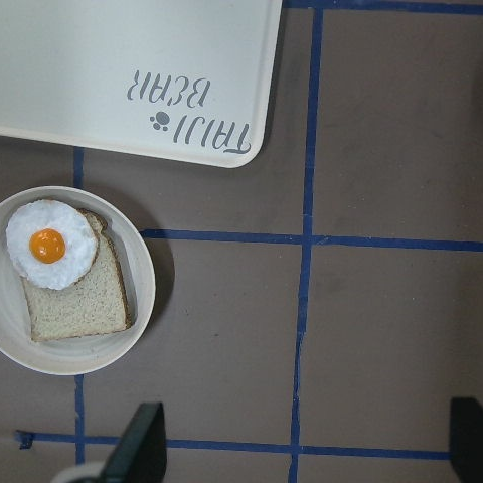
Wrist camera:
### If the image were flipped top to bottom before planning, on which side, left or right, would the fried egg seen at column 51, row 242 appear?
left

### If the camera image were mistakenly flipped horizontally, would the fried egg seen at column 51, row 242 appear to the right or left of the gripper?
right

